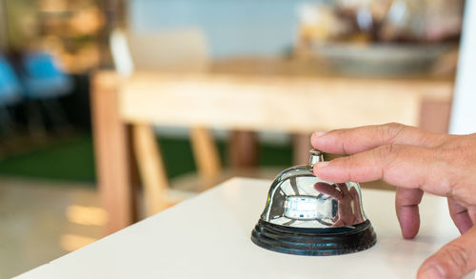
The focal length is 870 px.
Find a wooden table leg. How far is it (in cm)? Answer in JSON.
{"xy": [110, 152], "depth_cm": 360.6}
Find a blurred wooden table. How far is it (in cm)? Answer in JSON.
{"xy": [243, 111], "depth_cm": 337.1}
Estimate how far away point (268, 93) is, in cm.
331.8
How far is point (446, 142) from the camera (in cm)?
161.6
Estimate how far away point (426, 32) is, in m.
3.577
